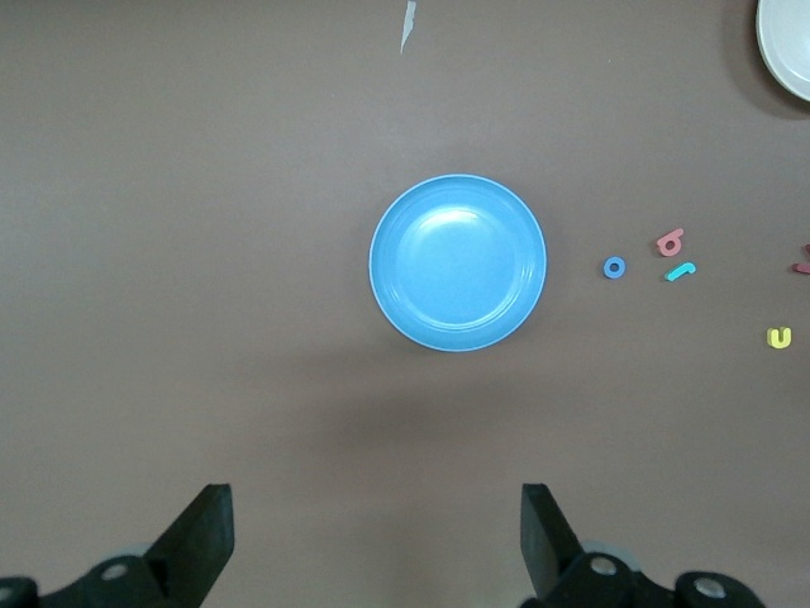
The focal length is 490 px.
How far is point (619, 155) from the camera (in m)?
0.551
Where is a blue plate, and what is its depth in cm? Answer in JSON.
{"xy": [456, 261], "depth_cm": 56.5}
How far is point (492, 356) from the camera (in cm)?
58.8
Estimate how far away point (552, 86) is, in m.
0.539
